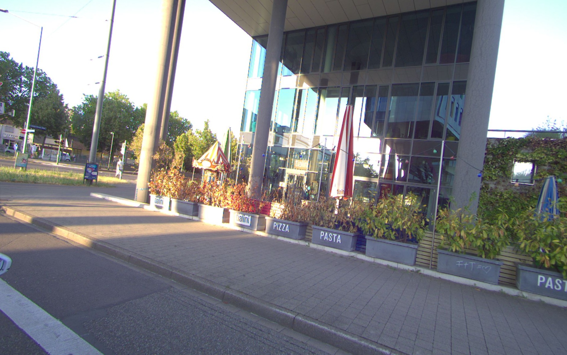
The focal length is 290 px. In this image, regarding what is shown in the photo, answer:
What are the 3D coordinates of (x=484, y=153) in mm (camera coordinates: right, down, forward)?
(4973, -753, 7256)

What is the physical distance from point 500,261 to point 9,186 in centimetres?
1683

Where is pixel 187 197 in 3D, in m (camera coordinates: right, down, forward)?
(-3.06, 0.37, 9.17)

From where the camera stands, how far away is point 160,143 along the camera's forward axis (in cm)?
1236

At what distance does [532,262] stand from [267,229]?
17.9ft

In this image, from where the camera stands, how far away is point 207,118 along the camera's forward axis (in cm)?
3137

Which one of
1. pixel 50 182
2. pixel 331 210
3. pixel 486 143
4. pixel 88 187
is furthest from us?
pixel 88 187

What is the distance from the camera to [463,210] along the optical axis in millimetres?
5961

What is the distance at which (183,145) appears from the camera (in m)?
45.1

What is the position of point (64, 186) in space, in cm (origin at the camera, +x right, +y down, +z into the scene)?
(-1150, 3, 1521)

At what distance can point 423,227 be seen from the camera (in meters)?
5.86

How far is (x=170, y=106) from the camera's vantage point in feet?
45.3

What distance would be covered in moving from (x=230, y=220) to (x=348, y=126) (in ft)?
18.0

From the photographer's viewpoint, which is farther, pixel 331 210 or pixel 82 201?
pixel 82 201

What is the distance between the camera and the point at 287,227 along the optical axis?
283 inches

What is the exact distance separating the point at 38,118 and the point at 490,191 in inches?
2398

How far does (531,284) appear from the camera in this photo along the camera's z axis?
4896 mm

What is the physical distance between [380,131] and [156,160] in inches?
417

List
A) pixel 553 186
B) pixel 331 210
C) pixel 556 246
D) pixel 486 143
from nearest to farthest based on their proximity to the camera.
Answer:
pixel 556 246 < pixel 331 210 < pixel 486 143 < pixel 553 186

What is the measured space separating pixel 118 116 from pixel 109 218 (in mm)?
66854

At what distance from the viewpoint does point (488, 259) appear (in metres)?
5.39

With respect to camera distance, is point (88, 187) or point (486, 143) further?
point (88, 187)

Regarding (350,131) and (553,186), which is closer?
(350,131)
